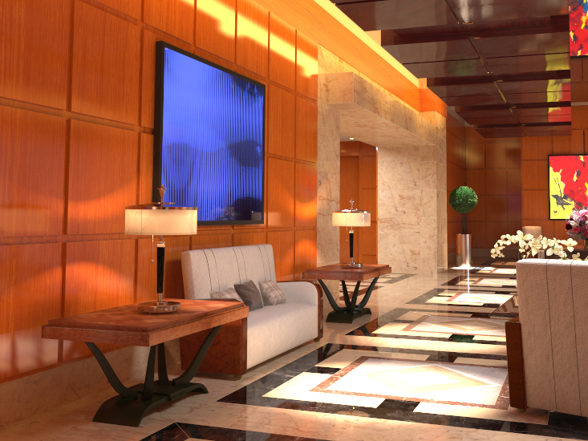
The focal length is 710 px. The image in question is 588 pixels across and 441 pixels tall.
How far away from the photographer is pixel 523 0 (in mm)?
6565

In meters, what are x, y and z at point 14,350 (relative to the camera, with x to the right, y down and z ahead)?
(-1.61, 0.75, 4.25)

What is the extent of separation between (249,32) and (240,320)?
3.17m

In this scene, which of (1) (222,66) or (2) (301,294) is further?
(2) (301,294)

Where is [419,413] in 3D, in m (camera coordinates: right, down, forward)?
(0.78, 1.19, 4.51)

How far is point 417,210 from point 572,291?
11223mm

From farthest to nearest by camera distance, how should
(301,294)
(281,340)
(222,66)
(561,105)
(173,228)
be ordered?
(561,105) > (301,294) > (222,66) > (281,340) > (173,228)

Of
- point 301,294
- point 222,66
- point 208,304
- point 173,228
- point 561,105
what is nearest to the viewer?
point 173,228

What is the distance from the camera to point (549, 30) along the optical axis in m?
7.74

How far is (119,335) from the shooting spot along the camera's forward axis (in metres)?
4.03

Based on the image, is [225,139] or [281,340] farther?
[225,139]

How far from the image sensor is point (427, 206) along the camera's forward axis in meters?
15.2

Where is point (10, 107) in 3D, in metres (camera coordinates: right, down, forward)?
(-1.66, -0.67, 4.17)

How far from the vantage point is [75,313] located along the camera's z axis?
15.5ft

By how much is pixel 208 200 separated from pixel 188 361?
145cm

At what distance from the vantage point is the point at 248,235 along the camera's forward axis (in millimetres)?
7164

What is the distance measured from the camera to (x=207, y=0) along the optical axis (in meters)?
6.29

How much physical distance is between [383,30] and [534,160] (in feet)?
38.6

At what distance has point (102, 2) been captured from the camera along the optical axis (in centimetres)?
489

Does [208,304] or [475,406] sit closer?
[475,406]

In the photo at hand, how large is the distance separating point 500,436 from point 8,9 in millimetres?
3711

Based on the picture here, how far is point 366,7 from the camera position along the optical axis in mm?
6876

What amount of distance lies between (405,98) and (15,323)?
10.8 metres
